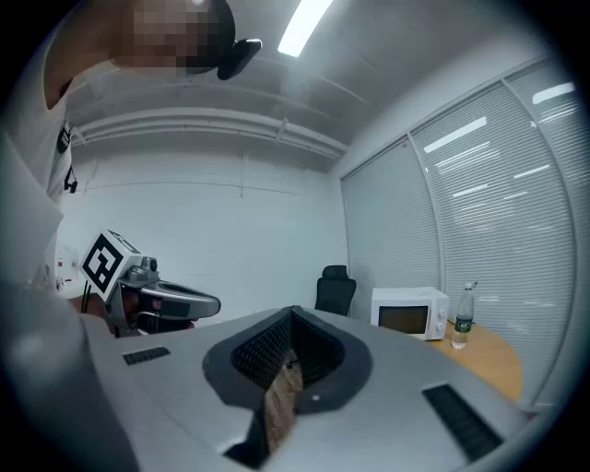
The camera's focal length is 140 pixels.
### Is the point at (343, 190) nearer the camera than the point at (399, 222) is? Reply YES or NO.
NO.

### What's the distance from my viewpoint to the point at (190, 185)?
4.2 feet.

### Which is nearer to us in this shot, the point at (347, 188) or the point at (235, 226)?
The point at (235, 226).

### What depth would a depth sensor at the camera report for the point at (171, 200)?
3.9 feet.

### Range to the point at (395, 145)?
3.6 feet.

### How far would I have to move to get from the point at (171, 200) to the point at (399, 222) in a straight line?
7.7 feet.

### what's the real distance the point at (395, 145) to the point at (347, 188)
2.6 feet.

